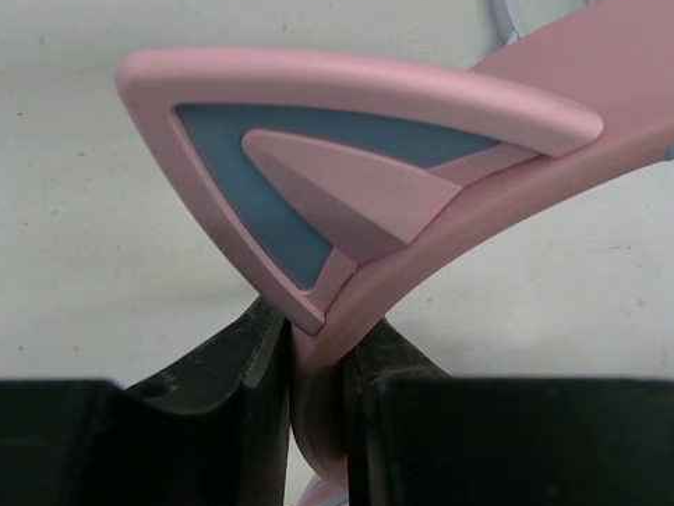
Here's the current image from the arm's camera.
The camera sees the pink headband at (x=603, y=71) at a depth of 0.071 m.
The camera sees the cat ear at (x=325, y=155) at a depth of 0.077 m.
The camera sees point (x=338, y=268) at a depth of 0.092 m.
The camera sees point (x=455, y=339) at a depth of 0.429 m.
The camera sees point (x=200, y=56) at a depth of 0.069 m.
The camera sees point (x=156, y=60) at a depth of 0.068 m.
